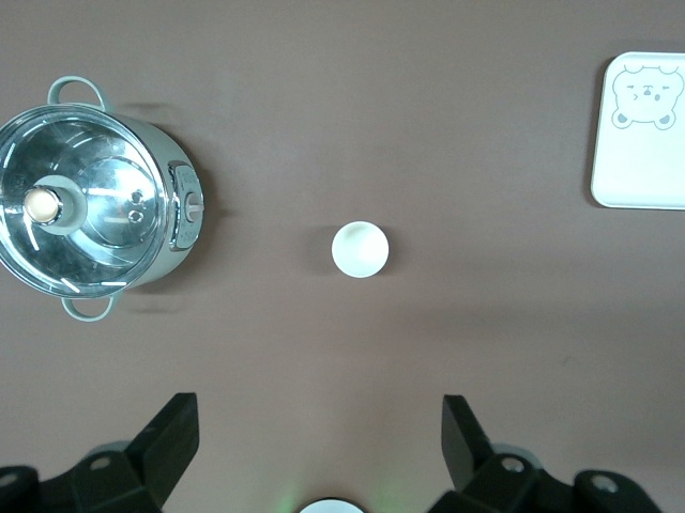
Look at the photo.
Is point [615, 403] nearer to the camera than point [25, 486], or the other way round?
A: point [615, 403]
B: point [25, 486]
B

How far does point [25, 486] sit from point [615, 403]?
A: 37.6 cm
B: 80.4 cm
B

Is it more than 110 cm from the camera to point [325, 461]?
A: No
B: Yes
A

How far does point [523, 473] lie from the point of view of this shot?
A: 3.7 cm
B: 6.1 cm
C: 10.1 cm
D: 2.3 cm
C

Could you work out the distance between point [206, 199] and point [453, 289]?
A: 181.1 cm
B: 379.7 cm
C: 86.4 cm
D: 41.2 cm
D

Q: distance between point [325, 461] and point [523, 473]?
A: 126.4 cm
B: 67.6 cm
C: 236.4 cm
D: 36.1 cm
B

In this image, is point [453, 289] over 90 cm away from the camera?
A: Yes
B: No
B

